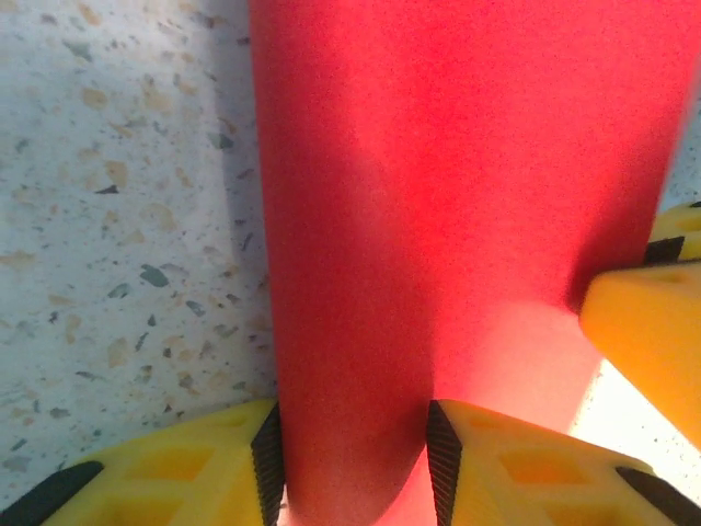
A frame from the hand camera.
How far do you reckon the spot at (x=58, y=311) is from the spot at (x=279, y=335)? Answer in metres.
Around 0.037 metres, point to point.
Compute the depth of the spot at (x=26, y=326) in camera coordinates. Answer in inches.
2.6 inches from the camera.
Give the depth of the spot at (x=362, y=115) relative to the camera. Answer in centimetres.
It's 7.1 centimetres away.
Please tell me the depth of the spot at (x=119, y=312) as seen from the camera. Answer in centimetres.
The spot at (x=119, y=312) sits about 7.3 centimetres away.
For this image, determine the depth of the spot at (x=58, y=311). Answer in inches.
I'd say 2.7 inches.
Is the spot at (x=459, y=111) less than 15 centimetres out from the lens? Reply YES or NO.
YES
